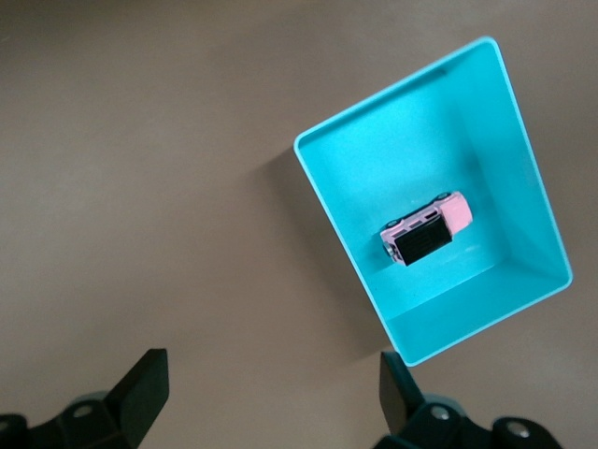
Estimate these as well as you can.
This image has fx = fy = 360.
Compute the distance between the fingertips and the pink jeep toy. Report lengths in centimeters. Answer in JSON.

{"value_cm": 34.9}

Distance, please: fingertips to the turquoise bin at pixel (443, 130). Report lengths in centimeters. Answer in JSON.

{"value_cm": 43.3}

